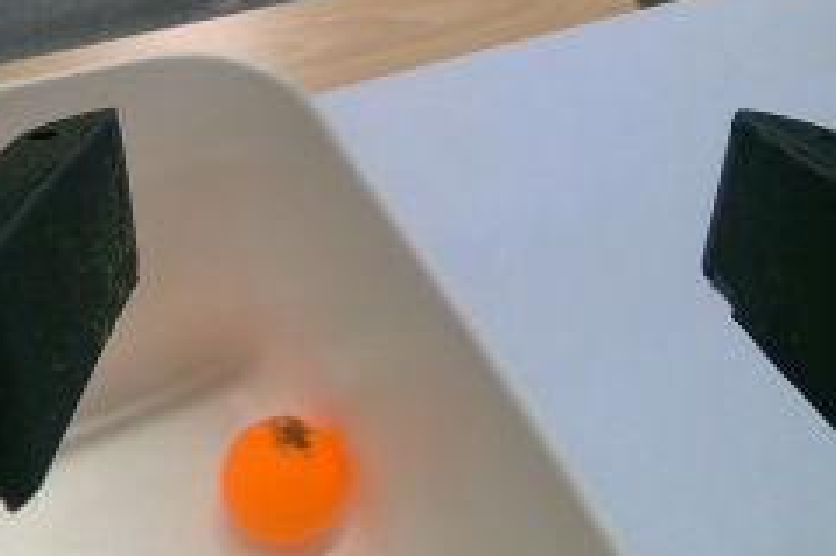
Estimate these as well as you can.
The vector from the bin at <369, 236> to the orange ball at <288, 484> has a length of 0.105m.
